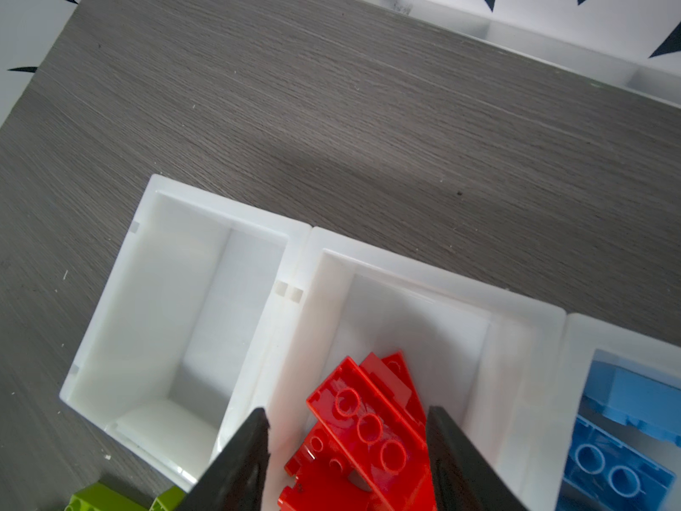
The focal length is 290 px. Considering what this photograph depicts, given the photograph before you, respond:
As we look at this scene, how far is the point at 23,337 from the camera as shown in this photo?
0.312 metres

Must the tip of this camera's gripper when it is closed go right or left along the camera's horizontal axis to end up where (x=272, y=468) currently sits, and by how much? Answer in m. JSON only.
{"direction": "left", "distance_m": 0.019}

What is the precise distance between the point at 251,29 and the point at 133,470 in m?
0.403

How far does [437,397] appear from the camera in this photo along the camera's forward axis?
18.7 centimetres

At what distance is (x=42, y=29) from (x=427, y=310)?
2.133 ft

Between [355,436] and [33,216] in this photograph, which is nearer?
[355,436]

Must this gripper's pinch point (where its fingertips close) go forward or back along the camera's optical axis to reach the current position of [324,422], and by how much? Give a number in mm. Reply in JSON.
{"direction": "forward", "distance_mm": 51}

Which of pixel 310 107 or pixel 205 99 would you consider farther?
pixel 205 99

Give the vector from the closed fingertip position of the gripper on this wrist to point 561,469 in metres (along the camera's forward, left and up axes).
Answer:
(0.010, -0.081, -0.024)

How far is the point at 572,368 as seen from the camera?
108 mm

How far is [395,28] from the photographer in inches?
10.12

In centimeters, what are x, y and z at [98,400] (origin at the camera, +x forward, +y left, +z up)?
(19.1, 15.7, -8.8)

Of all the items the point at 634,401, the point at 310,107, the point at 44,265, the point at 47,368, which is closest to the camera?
the point at 634,401

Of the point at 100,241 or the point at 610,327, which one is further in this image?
the point at 100,241

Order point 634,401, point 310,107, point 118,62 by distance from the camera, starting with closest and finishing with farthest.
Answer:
point 634,401
point 310,107
point 118,62

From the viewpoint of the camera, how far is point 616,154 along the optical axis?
0.622ft

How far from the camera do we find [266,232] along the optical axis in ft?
0.530

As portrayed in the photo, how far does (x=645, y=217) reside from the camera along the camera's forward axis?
0.582ft

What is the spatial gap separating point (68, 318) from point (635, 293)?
0.477 metres

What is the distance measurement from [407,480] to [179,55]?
42.1 centimetres

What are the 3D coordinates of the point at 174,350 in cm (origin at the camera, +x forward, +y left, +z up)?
(23.9, 13.5, -7.3)

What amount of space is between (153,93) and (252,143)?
0.151 metres

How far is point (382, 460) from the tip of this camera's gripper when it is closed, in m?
0.061

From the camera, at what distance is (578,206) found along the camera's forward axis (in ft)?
0.622

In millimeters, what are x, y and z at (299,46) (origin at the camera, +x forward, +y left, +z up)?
(282, 40, 191)

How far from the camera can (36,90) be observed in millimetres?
390

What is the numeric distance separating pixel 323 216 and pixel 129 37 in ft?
1.130
